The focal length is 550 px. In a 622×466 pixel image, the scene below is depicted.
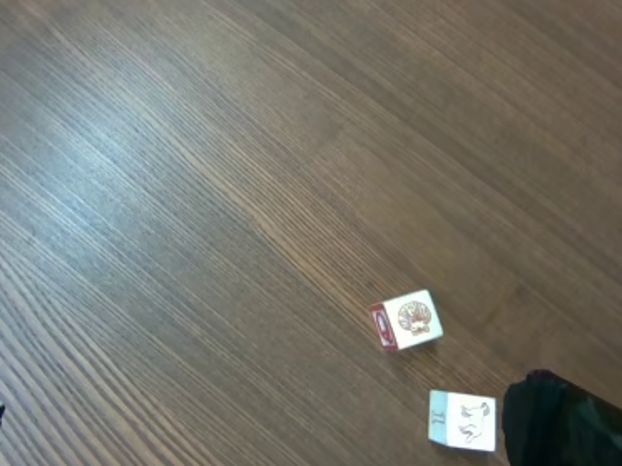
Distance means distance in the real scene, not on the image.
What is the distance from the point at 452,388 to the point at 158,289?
0.201 meters

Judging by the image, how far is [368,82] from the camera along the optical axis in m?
0.405

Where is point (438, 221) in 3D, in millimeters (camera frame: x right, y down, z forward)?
(88, -9, 391)

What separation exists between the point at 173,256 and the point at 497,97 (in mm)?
271

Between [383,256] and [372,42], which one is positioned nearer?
[383,256]

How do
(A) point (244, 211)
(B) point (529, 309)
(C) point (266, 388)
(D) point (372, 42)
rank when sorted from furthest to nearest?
(D) point (372, 42) > (B) point (529, 309) > (A) point (244, 211) > (C) point (266, 388)

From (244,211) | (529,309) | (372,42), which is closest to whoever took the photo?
(244,211)

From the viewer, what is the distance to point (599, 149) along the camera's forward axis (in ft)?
1.411

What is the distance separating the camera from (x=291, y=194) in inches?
14.72

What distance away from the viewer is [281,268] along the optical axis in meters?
0.361

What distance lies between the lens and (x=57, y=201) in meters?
0.341

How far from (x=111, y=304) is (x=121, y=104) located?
139mm

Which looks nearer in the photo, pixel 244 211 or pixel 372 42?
pixel 244 211

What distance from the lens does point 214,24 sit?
0.393m

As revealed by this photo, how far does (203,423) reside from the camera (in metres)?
0.330

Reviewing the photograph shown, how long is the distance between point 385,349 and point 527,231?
0.137 metres

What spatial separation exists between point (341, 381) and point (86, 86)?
265mm

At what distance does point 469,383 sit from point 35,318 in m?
0.280

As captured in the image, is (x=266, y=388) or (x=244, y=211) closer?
(x=266, y=388)

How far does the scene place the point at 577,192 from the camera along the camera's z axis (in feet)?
1.370

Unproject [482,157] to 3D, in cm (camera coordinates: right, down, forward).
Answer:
(12.4, -5.6, 40.9)

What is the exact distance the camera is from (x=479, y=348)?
37.5cm

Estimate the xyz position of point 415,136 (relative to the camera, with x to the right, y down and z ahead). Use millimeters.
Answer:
(75, -71, 403)
